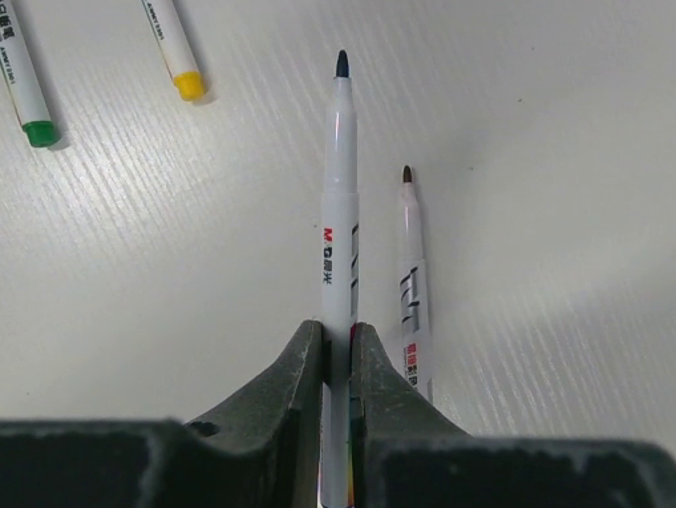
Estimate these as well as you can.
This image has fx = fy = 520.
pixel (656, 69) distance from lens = 194 millimetres.
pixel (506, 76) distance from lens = 197 millimetres.
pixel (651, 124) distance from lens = 195 millimetres.
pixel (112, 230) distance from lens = 209 millimetres.
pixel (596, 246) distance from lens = 199 millimetres.
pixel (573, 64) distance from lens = 195 millimetres.
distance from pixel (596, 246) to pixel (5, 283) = 235 millimetres.
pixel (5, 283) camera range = 212 millimetres.
